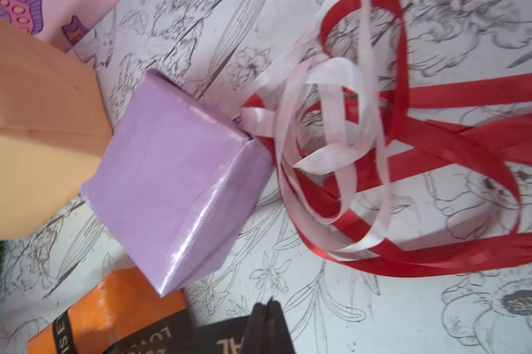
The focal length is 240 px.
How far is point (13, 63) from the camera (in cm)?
26.4
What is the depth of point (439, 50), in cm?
19.9
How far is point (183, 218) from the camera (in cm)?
17.8
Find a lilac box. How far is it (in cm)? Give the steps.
Pixel: (173, 189)
Edge pixels: (132, 259), (216, 111)
Apparent size = sqrt((216 - 132)**2 + (259 - 111)**2) = 170 px
Physical size ~ 13.1 cm
Distance from the camera = focal length * physical size / apparent size = 240 * 13.1 / 170 = 18.5 cm
